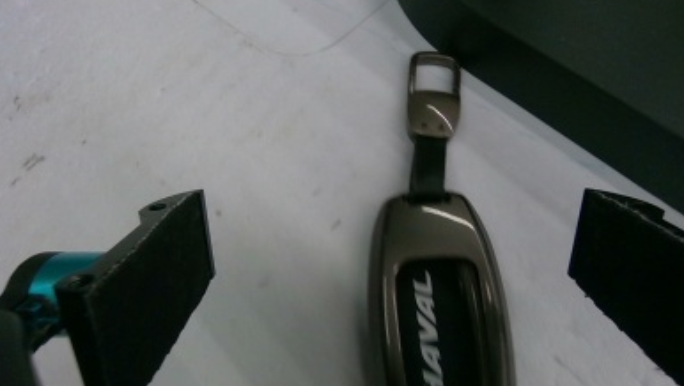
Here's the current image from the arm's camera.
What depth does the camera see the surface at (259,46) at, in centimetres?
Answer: Close to 17.1 cm.
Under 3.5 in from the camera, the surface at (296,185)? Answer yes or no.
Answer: no
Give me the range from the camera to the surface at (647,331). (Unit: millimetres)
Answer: About 73 mm.
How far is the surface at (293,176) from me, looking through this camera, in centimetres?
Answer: The depth is 14.8 cm.
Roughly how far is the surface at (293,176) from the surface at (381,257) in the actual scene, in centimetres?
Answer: Looks like 5.0 cm.
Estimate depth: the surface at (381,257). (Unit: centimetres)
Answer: Depth: 11.8 cm.
